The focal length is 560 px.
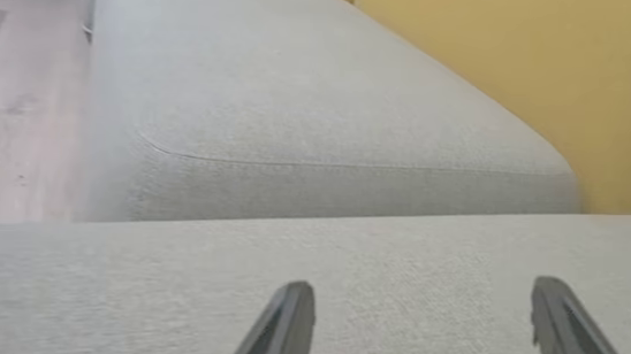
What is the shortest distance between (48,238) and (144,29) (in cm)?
56.4

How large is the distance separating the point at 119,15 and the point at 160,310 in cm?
77.8

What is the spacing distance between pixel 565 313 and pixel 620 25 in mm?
756

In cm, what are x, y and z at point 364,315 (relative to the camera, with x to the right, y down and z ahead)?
(2.4, 6.8, 27.2)

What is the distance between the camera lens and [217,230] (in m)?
0.350

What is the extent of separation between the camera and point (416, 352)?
249 millimetres

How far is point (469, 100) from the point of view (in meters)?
0.799

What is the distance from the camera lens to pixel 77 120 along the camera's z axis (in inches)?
54.97

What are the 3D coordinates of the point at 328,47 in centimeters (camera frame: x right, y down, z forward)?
(2.3, -18.3, 84.1)

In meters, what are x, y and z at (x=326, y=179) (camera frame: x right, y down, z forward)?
(0.012, 0.004, 0.563)

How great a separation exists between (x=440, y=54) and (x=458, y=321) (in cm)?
93.7

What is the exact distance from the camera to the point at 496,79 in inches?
37.37

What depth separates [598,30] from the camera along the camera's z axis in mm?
748

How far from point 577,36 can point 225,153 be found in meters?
0.542

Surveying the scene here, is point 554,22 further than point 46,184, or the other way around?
point 46,184

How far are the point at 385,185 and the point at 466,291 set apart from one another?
0.929ft

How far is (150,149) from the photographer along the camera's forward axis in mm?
547

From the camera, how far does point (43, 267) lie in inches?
11.36

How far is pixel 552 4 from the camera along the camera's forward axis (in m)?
0.841

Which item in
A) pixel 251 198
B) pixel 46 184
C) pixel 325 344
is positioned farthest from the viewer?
pixel 46 184

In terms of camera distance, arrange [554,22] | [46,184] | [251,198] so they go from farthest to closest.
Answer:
1. [46,184]
2. [554,22]
3. [251,198]

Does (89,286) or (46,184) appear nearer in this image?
(89,286)
